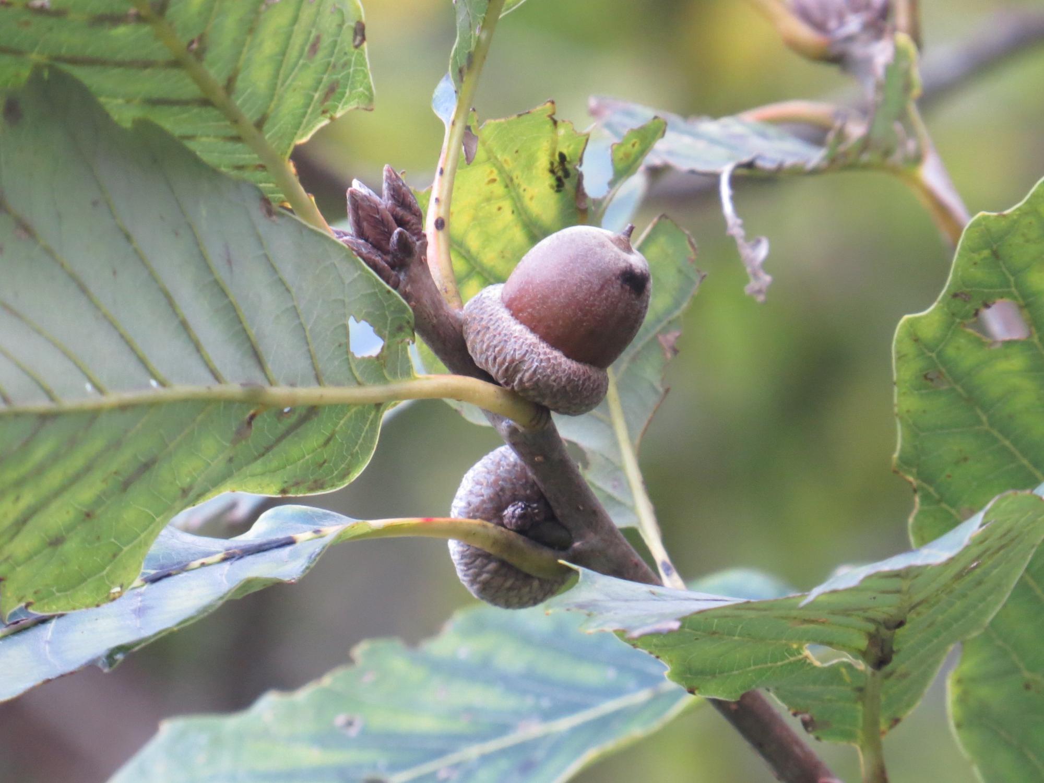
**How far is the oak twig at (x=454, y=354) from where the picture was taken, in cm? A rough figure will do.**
Approximately 15 cm.

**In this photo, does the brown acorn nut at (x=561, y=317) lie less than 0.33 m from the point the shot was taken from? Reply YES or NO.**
YES.

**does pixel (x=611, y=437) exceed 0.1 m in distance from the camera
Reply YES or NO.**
YES.

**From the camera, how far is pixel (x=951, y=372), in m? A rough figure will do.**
Approximately 0.17 m.

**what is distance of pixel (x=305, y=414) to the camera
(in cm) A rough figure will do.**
Approximately 14 cm.

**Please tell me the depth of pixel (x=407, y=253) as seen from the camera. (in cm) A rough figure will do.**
Approximately 14 cm.

